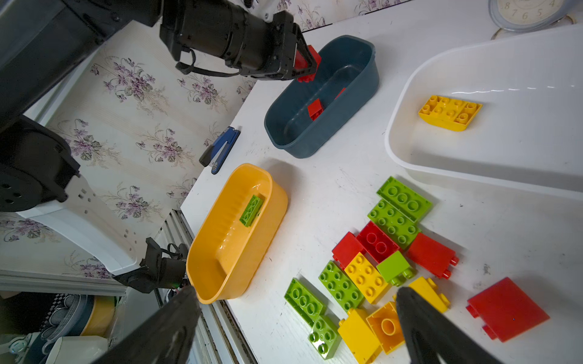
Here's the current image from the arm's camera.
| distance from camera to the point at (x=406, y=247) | 0.249 metres |
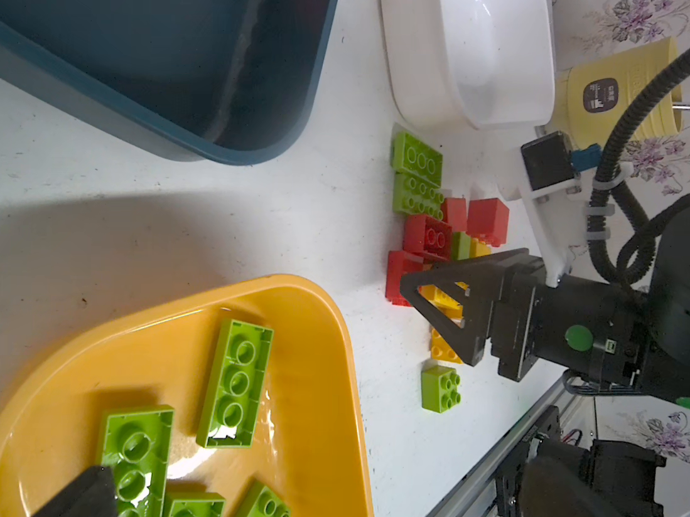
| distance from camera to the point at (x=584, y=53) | 0.750 metres |
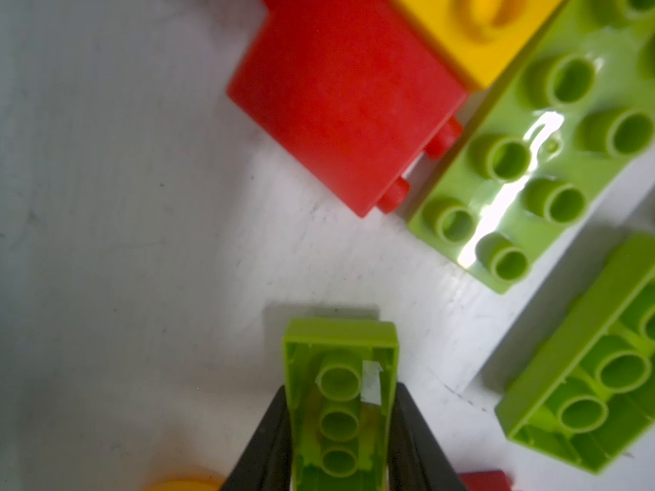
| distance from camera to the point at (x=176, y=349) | 0.104 metres |
